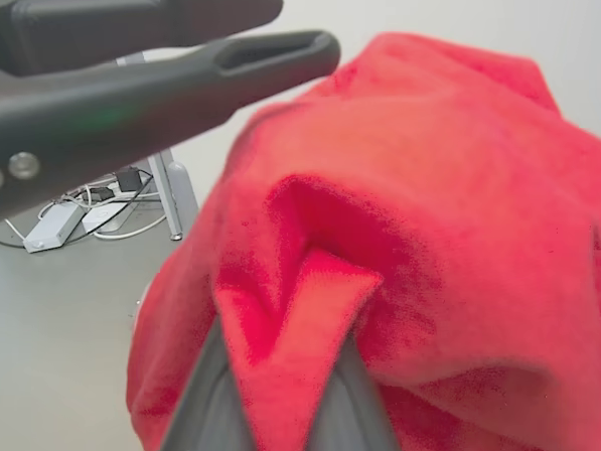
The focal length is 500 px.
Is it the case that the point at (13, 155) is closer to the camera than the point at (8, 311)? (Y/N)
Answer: Y
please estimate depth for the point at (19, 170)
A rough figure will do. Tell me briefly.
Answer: The camera is 8 cm from the point at (19, 170).
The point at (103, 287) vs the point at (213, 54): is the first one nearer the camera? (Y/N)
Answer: N
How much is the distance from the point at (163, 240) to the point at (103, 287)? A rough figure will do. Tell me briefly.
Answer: My estimate is 18 cm.
